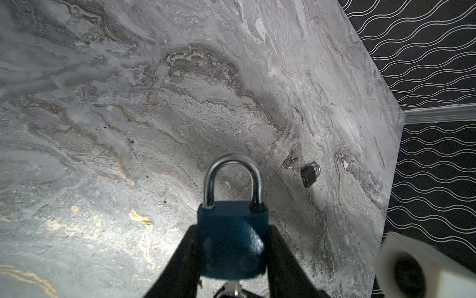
In this image, the depth of the lock at (232, 222) is roughly 8.2 cm.
The breadth of the lock at (232, 222) is about 3.6 cm.
